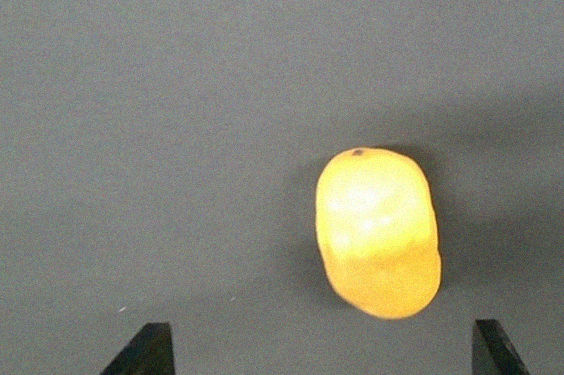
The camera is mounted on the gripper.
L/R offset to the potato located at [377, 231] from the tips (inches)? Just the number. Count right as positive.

0.8

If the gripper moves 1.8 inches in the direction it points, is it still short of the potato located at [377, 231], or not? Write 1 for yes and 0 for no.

1

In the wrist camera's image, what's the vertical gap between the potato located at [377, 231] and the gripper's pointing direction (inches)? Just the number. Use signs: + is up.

1.0

